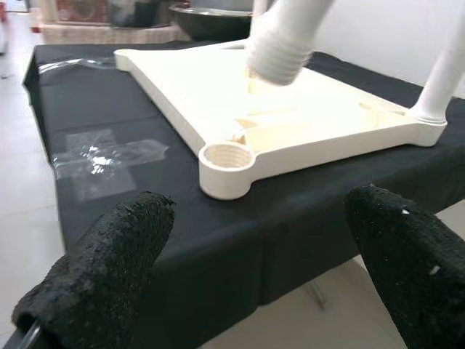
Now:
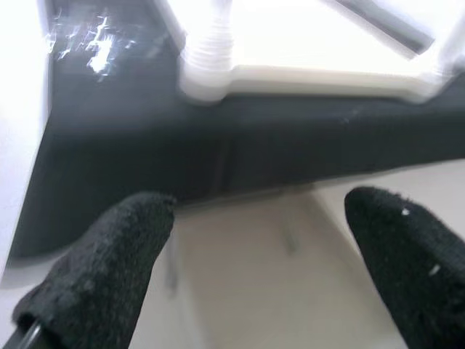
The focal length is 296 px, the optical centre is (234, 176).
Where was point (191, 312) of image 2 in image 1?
out of view
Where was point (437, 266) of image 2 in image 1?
on the gripper
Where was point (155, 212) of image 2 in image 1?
on the gripper
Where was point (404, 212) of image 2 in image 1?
on the gripper
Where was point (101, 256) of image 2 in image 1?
on the gripper
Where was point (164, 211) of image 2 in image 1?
on the gripper
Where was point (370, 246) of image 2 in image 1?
on the gripper
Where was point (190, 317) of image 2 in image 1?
out of view
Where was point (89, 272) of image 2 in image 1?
on the gripper
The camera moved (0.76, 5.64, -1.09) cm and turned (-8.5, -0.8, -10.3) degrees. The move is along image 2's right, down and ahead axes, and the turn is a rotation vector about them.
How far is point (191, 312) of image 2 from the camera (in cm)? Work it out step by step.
Same point in image 1: out of view, so can't triangulate
Estimated depth ~ 88.8 cm
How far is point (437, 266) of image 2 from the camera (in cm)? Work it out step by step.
Same point in image 1: it moves with the camera, so can't triangulate
Estimated depth ~ 6.1 cm
